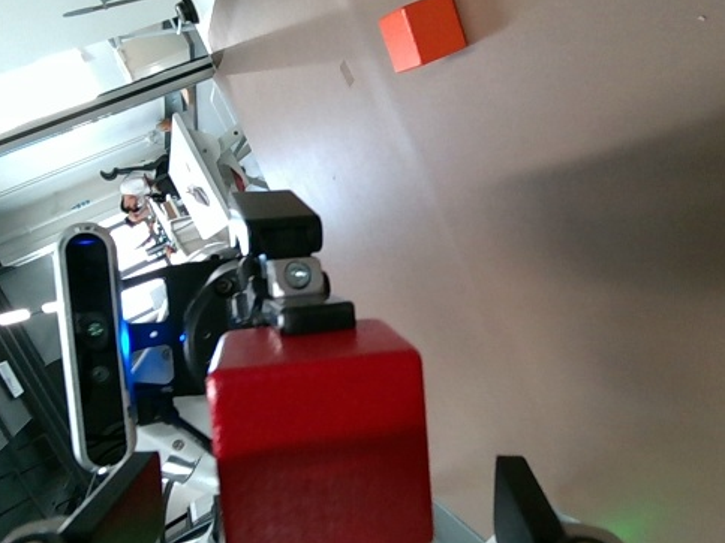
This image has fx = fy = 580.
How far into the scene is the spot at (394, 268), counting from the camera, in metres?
about 0.887 metres
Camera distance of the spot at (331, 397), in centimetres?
about 20.8 centimetres
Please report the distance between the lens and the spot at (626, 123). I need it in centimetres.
about 38.0 centimetres
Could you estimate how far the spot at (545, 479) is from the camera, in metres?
about 0.744 metres
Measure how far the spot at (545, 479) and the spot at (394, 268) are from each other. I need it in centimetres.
about 36.0 centimetres
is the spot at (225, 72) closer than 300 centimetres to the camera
yes
